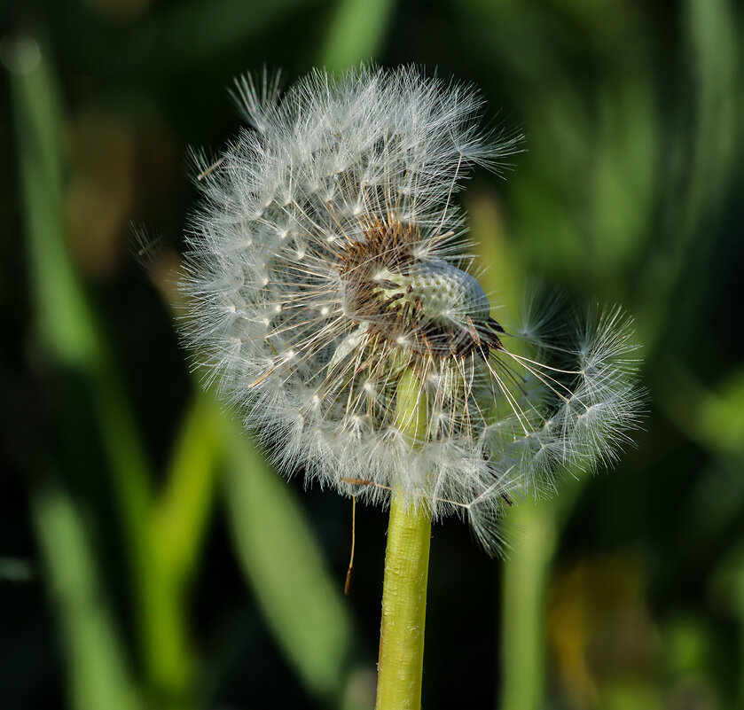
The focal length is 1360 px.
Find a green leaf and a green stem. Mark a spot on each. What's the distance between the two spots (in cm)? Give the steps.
Green leaf: at (285, 571), depth ≈ 18.6 cm
Green stem: at (403, 610), depth ≈ 10.8 cm
Offset in the image plane ≈ 1.7 cm
Depth offset = 18.6 − 10.8 = 7.8 cm
Straight-line distance = √(offset in the image plane² + depth offset²) = √(1.7² + 7.8²) = 8.0 cm
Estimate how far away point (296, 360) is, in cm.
13.2
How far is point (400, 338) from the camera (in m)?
0.115
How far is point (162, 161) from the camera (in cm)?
26.0
